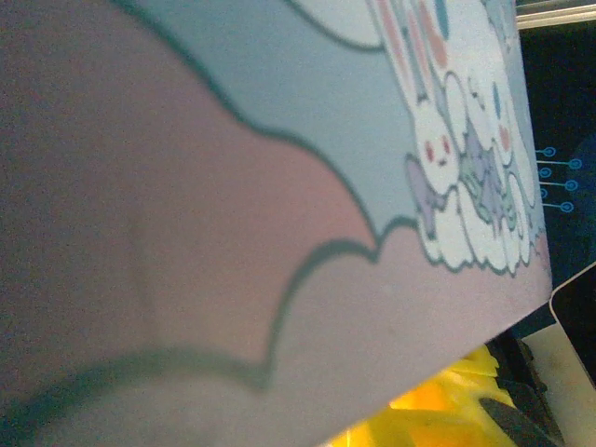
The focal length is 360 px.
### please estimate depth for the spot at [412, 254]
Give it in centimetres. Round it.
7 centimetres

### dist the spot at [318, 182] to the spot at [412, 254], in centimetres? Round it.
3 centimetres

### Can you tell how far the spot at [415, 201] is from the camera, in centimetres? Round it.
7 centimetres

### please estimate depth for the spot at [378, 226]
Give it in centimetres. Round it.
6 centimetres

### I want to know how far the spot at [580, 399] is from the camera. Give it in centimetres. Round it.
14 centimetres

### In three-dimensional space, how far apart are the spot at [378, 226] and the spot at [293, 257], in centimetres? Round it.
2 centimetres

